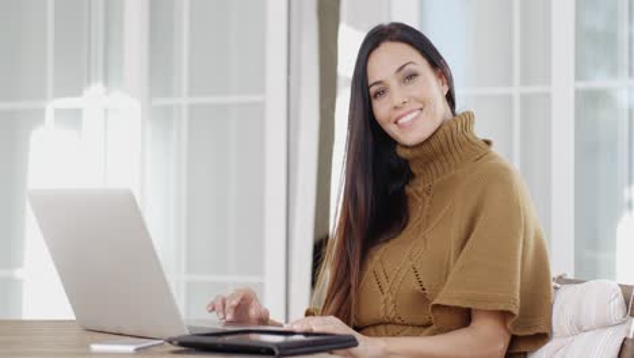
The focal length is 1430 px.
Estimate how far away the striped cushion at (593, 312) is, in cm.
205.9
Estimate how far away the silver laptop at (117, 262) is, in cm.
183.9
